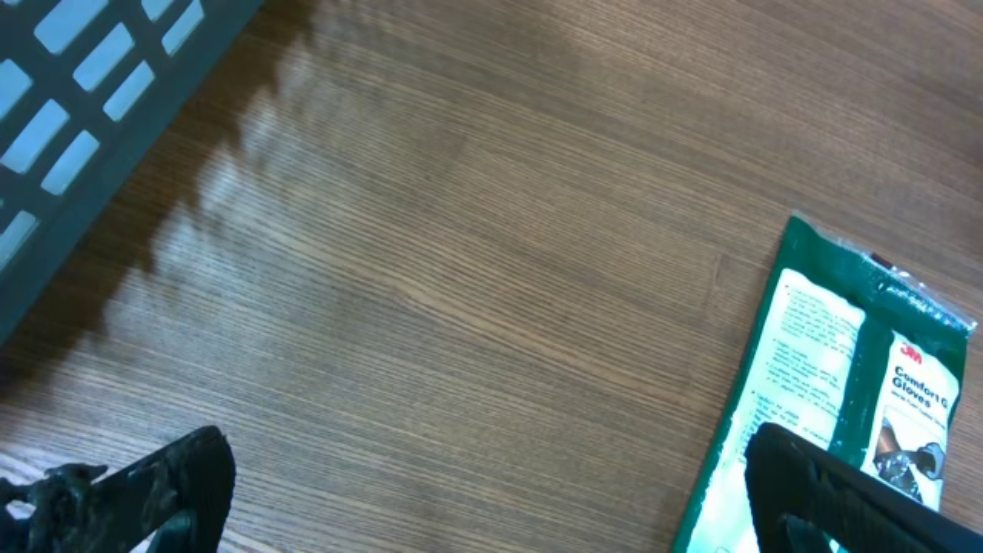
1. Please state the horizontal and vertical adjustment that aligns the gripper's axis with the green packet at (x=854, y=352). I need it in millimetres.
202 mm to the right, then 87 mm down
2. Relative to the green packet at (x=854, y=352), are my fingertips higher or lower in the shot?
lower
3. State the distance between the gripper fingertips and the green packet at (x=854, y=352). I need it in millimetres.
272 mm
